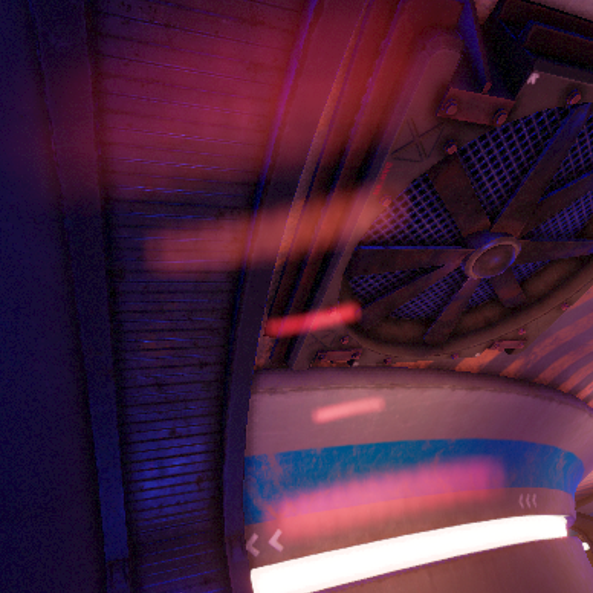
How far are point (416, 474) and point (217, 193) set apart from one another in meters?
8.95

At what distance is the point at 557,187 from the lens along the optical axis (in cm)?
745

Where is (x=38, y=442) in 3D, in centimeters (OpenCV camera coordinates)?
(-426, 248, 821)

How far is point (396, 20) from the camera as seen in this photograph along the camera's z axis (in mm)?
4843

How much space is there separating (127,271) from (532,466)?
14.5 metres

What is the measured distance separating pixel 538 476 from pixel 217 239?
14533 millimetres

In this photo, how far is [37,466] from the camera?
8285 millimetres

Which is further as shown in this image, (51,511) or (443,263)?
(51,511)

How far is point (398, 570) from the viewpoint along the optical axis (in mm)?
10959

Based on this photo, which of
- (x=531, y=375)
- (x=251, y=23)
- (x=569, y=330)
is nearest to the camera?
(x=251, y=23)

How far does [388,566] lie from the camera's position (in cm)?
1114

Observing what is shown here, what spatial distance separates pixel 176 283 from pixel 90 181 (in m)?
1.98

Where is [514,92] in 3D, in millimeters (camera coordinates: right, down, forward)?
(2301, -2082, 5343)

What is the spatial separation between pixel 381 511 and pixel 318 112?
30.3ft

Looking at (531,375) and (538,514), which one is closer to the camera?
(531,375)

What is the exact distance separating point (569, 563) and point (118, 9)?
19.2 meters

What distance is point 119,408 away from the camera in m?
8.07

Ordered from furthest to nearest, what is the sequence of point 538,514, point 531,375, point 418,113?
1. point 538,514
2. point 531,375
3. point 418,113

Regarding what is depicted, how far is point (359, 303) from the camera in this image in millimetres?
8604

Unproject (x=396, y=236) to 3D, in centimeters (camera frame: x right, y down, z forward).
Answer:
(153, -85, 746)

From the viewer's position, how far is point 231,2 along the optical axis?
183 inches

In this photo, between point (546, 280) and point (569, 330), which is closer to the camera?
point (546, 280)

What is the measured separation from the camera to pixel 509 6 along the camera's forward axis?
219 inches
